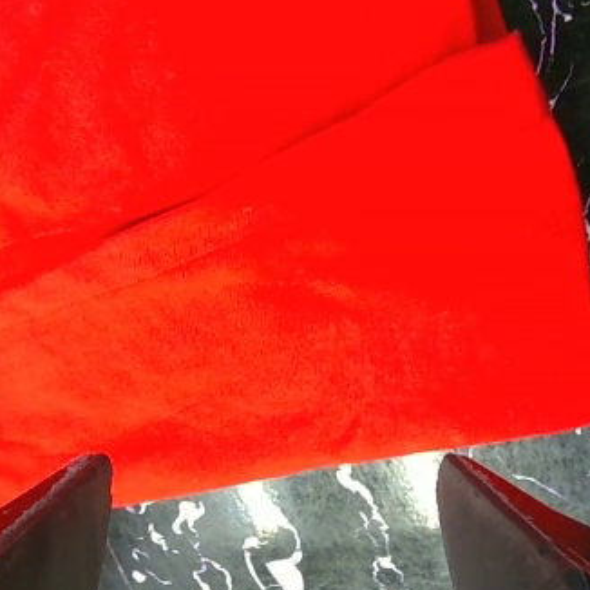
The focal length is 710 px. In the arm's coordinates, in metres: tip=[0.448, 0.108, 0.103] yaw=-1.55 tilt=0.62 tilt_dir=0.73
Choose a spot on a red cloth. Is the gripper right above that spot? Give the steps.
Red cloth: pixel (210, 210)
Going straight down, the gripper lands at: (391, 338)
Error right in the picture ≈ -0.059 m
Error up in the picture ≈ 0.035 m
Picture right, in the arm's axes = (cos(yaw), sin(yaw)) = (cos(-1.55), sin(-1.55)) = (0.021, -1.000)
Picture up, in the arm's axes = (-sin(yaw), cos(yaw)) = (1.000, 0.021)
Move = error right × picture right + error up × picture up = -0.059 × (0.021, -1.000) + 0.035 × (1.000, 0.021) = (0.034, 0.060) m
Goal = tip + move = (0.448, 0.108) + (0.034, 0.060) = (0.482, 0.168) m
Length of the move = √(0.034² + 0.060²) = 0.069 m
Lined up (within 0.02 m)? 0.069 ≥ 0.02, so no
